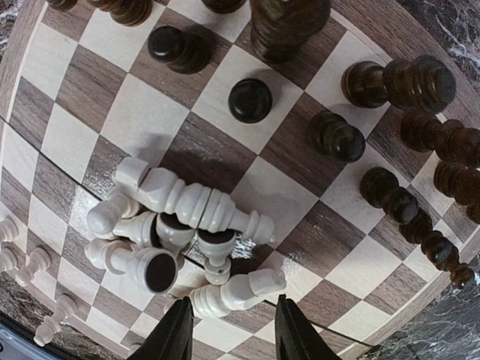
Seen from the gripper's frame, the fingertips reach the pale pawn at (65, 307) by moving 0.117 m to the left, 0.052 m down and 0.024 m forward.
